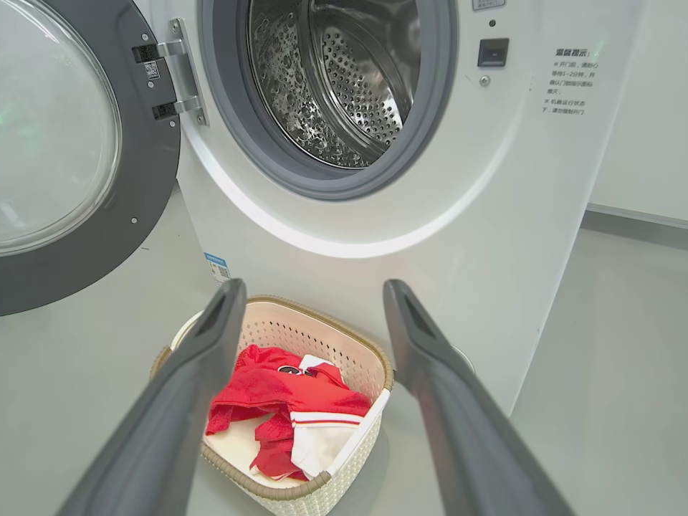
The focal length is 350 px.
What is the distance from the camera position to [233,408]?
0.483 m

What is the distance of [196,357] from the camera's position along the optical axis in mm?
75

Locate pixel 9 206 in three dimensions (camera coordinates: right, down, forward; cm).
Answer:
(-34.3, -5.5, 32.0)

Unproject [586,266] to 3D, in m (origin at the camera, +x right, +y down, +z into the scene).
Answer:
(0.523, 0.020, 0.821)

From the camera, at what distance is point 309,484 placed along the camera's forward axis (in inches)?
12.36

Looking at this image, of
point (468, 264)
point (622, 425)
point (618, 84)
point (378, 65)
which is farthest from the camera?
point (378, 65)

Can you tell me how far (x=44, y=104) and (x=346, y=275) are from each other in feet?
1.286

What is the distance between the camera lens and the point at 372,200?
1.443 feet

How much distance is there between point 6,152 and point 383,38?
58.6cm

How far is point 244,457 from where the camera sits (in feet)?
1.477

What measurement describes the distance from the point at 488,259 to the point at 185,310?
0.643 m

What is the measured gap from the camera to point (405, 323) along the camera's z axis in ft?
0.300

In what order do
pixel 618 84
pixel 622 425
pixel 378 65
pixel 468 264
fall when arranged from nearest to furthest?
pixel 618 84 → pixel 468 264 → pixel 622 425 → pixel 378 65

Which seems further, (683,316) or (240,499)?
(683,316)

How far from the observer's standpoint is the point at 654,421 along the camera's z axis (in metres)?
0.508

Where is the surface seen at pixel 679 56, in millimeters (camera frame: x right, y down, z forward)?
(600, -360, 692)

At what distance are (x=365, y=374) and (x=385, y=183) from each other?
0.818 feet

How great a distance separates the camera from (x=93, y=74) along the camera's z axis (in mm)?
347

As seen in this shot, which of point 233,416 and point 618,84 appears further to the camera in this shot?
point 233,416

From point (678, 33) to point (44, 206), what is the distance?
102.3 cm

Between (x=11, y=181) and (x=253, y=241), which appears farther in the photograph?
(x=253, y=241)

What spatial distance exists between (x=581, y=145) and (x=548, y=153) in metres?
0.023

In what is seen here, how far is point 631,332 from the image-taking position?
0.651 m
